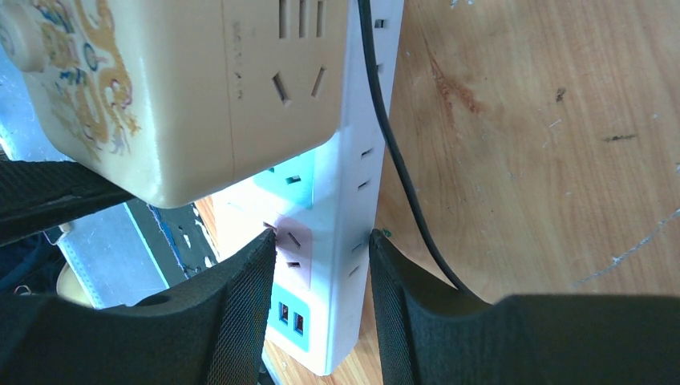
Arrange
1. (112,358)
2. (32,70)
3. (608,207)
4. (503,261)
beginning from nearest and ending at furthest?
(112,358), (32,70), (608,207), (503,261)

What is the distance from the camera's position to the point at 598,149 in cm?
9.5

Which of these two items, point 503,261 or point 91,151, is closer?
point 91,151

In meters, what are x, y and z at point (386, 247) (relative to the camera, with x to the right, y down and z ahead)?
(0.017, 0.019, 0.116)

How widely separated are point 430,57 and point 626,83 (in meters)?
0.053

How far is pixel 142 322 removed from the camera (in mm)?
47

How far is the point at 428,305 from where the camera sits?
6.8cm

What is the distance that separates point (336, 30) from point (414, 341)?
0.229ft

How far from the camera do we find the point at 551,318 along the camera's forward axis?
3.2 cm

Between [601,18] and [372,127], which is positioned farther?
[372,127]

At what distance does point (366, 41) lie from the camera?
99mm

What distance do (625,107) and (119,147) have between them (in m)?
0.119

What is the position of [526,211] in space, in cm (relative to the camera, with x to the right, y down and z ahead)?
(6.2, 0.7, 11.3)

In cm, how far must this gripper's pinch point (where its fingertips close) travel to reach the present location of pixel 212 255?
15.0

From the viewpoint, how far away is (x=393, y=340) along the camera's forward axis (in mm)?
87

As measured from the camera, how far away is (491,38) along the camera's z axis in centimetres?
10.0

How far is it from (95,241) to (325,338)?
0.430 m

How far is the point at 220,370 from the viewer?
3.05 inches

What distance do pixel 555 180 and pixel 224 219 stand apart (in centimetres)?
13.9

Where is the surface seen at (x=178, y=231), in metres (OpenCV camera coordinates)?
(-0.132, 0.034, 0.285)

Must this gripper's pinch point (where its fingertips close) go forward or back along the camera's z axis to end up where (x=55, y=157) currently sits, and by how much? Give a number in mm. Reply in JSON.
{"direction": "forward", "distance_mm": 276}

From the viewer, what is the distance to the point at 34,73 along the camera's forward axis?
73 mm

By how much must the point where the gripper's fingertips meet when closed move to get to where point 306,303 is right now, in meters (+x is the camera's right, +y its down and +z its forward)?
(-0.007, 0.031, 0.004)

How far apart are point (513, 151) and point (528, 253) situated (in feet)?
0.120

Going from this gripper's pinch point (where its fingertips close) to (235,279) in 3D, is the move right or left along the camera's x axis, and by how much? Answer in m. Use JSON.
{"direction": "left", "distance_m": 0.020}

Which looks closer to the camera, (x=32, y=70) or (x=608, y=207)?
(x=32, y=70)

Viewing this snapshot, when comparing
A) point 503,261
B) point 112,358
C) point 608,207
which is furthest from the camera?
point 503,261
